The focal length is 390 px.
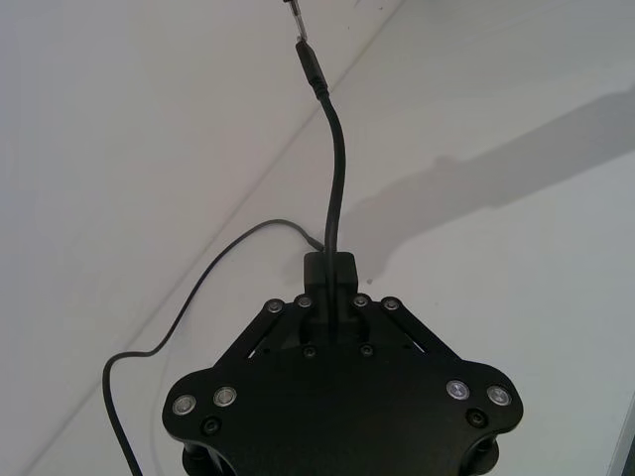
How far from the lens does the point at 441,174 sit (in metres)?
0.38

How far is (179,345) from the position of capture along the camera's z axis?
1.630 feet

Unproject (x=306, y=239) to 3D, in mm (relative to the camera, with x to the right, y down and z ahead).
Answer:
(-13, 0, 472)

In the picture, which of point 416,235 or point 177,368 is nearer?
point 416,235

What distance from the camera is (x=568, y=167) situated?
286 millimetres

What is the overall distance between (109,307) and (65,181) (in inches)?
6.42

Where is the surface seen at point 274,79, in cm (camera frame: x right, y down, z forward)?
(-7.3, -27.5, 66.9)

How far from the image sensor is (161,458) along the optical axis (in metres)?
0.37

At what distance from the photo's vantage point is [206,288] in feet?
1.78

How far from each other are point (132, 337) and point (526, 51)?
58.4 cm

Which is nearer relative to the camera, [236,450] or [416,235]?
[236,450]

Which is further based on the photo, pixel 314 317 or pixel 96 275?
pixel 96 275

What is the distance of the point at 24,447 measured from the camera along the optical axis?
43.8 centimetres

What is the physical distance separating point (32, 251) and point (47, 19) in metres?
0.27

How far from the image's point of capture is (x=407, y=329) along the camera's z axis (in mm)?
137

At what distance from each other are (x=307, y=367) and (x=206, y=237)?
506 mm

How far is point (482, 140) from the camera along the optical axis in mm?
366
